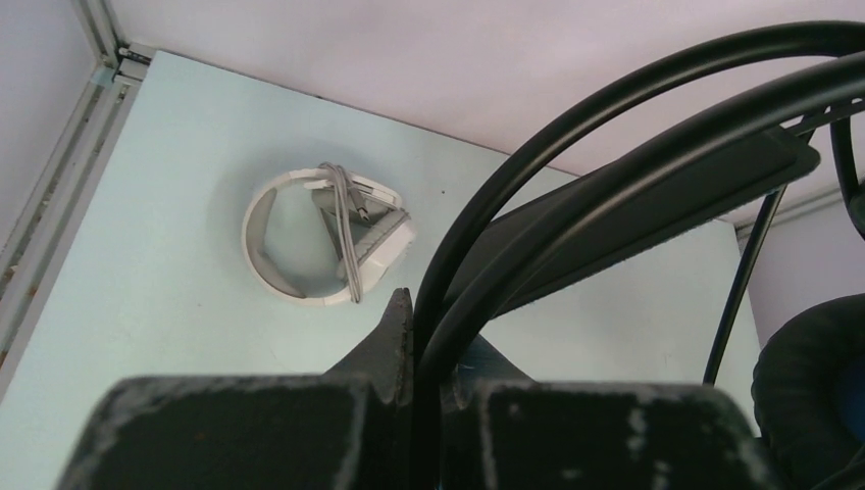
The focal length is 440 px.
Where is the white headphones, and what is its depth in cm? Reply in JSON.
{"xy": [376, 211], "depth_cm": 53.5}
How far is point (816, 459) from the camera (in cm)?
13.9
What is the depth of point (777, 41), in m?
0.081
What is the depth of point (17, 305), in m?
0.463
